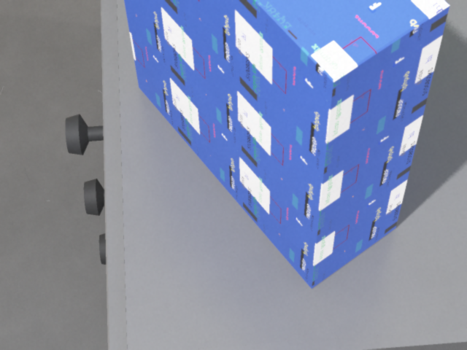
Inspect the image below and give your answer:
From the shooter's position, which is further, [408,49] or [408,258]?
[408,258]

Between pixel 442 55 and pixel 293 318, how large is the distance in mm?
205

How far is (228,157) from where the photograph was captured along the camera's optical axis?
0.631 meters

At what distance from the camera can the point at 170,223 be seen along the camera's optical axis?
0.662 metres

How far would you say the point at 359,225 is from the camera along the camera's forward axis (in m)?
0.610

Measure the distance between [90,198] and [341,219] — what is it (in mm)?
282

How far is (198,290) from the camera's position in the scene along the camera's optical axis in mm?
641

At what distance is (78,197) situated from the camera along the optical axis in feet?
3.235

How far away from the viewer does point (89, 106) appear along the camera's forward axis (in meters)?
1.032

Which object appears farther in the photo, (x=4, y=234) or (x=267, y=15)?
(x=4, y=234)

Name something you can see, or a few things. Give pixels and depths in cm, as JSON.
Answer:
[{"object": "box", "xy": [296, 109], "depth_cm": 50.3}]

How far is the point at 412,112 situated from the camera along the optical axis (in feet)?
1.756

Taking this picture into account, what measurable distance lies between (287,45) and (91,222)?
532 mm

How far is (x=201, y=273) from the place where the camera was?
0.646 meters

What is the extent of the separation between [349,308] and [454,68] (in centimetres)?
17.9

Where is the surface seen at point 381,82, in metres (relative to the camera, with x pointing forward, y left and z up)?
(0.485, -0.064, 0.040)

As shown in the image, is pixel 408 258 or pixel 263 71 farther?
pixel 408 258

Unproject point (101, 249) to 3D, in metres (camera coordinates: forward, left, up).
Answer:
(0.895, 0.106, -0.060)
